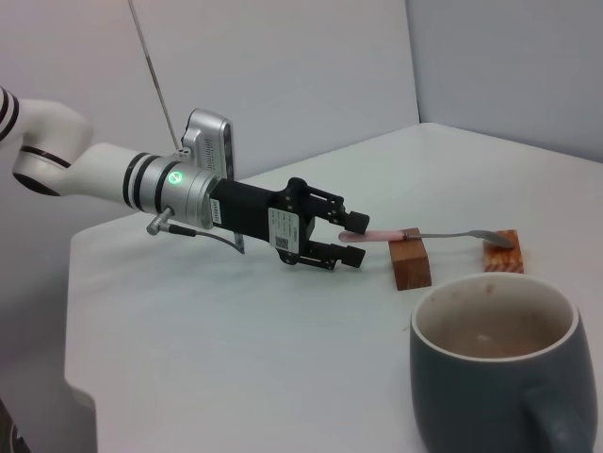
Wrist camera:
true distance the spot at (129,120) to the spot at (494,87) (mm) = 506
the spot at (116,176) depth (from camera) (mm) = 529
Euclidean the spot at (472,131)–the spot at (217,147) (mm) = 456
